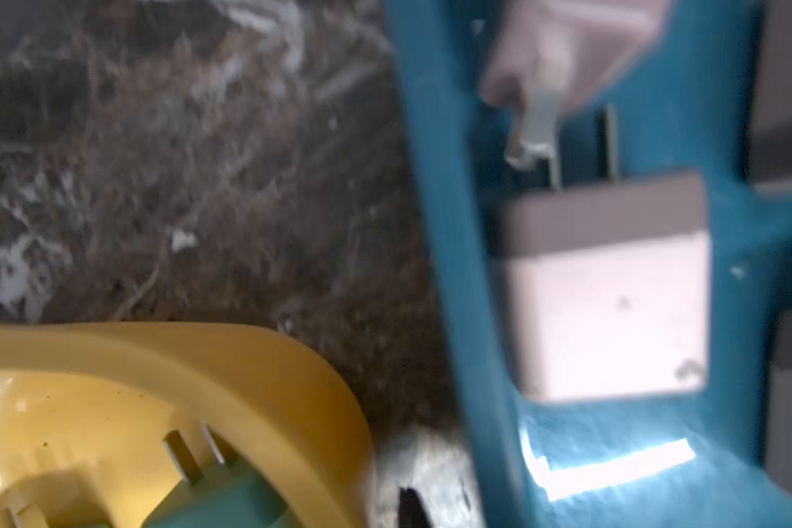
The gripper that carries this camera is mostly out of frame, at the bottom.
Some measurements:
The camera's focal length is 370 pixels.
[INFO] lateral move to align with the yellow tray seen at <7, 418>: Left: 12.7 cm
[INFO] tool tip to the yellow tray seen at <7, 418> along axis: 3.3 cm
